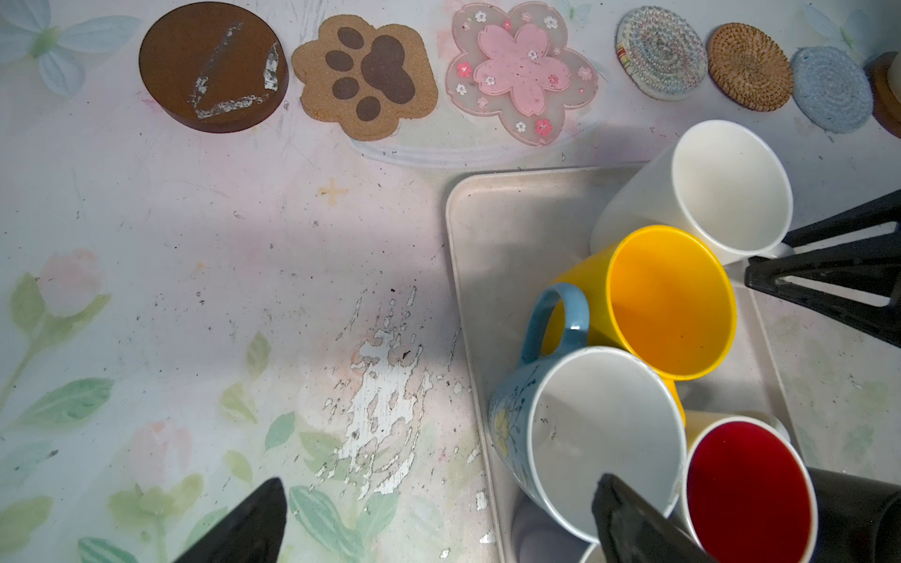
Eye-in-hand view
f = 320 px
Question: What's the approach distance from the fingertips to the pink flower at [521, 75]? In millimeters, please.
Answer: Around 308 mm forward.

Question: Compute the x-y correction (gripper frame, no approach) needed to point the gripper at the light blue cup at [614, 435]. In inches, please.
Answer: In the gripper's frame, pointing the fingers straight at the light blue cup at [614, 435] calls for a shift of 4.4 in to the right and 2.7 in down.

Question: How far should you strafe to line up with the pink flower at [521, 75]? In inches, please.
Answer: For the pink flower at [521, 75]: 3.3 in to the right.

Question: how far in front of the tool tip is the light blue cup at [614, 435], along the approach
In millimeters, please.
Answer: 80 mm in the pointing direction.

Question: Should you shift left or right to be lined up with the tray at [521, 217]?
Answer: For the tray at [521, 217], it's right.

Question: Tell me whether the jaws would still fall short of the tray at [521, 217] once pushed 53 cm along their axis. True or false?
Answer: false

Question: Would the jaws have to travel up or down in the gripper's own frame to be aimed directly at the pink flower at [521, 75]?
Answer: To aim directly at the pink flower at [521, 75], the end effector must shift, in its own frame, up.

